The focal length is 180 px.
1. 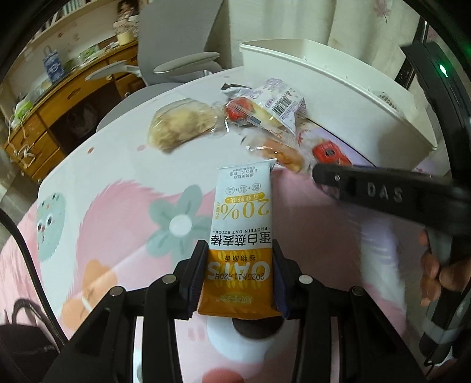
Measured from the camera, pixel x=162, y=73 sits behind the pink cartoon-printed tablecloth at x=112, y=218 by 15.3 centimeters.
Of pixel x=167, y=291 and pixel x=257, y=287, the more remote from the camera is pixel x=257, y=287.
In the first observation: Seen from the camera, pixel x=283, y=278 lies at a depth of 7.8 centimeters.
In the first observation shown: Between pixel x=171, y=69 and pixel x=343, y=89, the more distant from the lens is pixel x=171, y=69.
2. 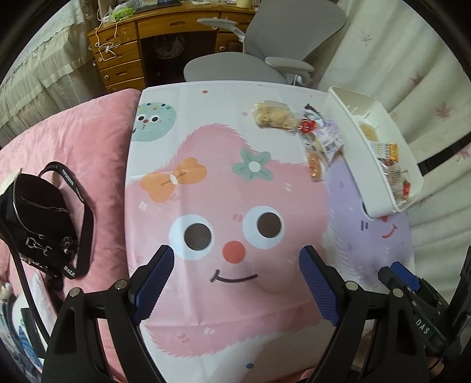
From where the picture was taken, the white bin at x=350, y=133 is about 30.9 centimeters away.
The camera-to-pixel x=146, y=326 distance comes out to 20.2 centimeters.
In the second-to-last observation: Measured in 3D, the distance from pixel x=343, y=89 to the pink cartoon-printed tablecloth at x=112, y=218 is 29.6 centimeters.
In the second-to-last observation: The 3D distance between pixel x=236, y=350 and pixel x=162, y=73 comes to 48.2 centimeters.
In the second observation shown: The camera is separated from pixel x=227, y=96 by 36.9 centimeters.
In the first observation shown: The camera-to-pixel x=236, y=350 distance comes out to 10.5 centimeters.
